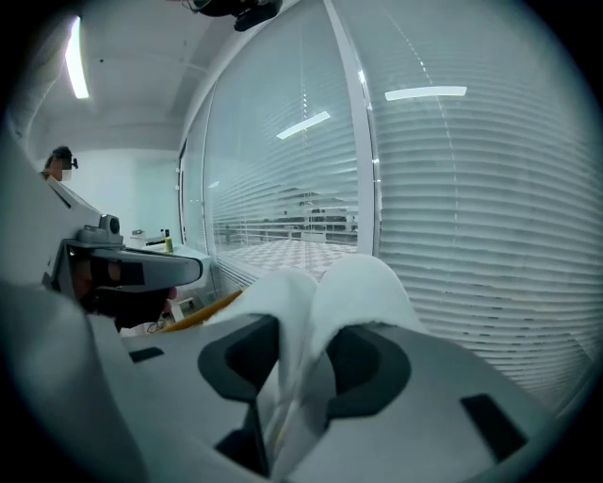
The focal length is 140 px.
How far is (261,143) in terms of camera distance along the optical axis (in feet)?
1.47

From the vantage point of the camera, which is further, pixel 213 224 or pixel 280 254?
pixel 213 224

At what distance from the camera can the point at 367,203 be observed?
26.4cm

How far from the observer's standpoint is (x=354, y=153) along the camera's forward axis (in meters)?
0.28

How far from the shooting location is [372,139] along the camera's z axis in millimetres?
239

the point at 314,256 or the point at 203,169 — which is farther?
the point at 203,169

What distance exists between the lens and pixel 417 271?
0.23 metres

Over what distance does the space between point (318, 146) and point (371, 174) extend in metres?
0.17

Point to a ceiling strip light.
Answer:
(73, 58)

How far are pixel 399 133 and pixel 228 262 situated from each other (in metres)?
0.88

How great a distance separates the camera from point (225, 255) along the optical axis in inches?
29.54

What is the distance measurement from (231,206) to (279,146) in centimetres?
37.8

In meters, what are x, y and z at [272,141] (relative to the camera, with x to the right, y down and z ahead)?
(-0.109, -0.339, 0.416)

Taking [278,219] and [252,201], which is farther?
[252,201]

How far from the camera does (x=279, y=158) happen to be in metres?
0.41

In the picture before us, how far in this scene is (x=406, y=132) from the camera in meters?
0.20

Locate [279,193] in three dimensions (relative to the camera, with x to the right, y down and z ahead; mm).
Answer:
(-81, -153, 432)

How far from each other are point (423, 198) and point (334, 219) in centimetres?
19.5
